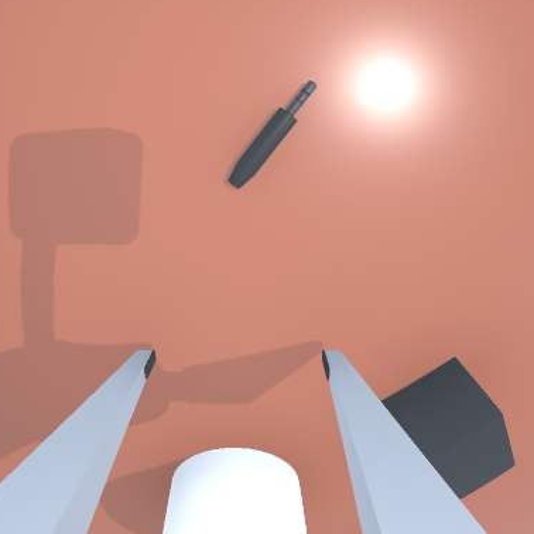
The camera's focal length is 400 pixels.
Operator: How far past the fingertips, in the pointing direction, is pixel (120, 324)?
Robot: 0.006 meters
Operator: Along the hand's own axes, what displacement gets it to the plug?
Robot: right by 0.011 meters, up by 0.081 meters, back by 0.001 meters
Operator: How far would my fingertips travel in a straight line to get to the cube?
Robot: 0.091 meters
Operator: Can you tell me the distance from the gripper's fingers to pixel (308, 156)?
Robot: 0.079 meters
